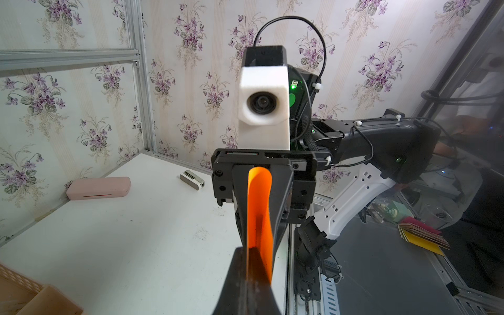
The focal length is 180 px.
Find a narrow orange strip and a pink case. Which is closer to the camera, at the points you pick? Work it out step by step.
Narrow orange strip: at (260, 233), depth ~ 9.3 cm
Pink case: at (109, 187), depth ~ 59.5 cm
Compare the depths: 9.3 < 59.5
Closer: narrow orange strip
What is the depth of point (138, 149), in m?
0.85
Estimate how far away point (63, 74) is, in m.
0.50
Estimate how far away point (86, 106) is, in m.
0.58
